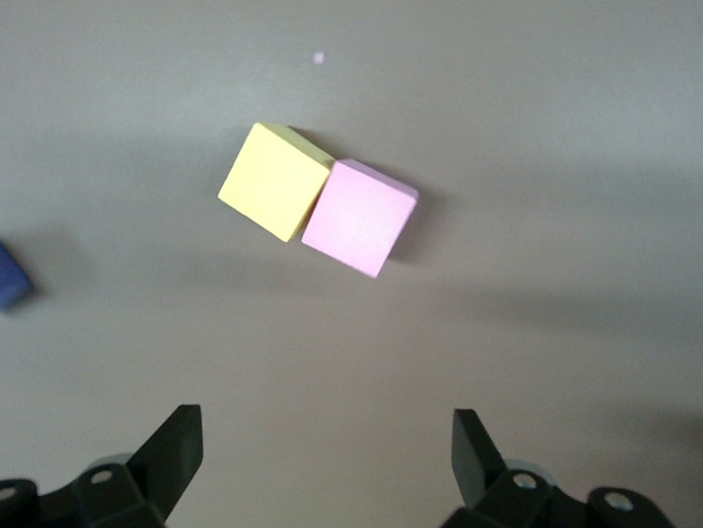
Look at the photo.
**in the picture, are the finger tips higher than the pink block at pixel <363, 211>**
No.

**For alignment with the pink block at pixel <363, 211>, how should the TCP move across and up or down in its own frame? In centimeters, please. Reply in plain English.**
The sideways and vertical offset from the gripper's axis to the pink block at pixel <363, 211> is 2 centimeters to the right and 9 centimeters up.

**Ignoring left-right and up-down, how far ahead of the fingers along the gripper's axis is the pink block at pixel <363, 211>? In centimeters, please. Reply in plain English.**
Counting only the direction the gripper points, the pink block at pixel <363, 211> is ahead of the jaw tips by 13 centimeters.

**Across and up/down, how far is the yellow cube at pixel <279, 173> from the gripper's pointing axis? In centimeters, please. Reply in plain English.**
The sideways and vertical offset from the gripper's axis to the yellow cube at pixel <279, 173> is 4 centimeters to the left and 12 centimeters up.

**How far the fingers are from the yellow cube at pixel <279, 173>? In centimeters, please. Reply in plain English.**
The distance from the fingertips to the yellow cube at pixel <279, 173> is 18 centimeters.

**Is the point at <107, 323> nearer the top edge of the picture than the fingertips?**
Yes.

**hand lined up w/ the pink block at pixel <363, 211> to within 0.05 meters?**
no

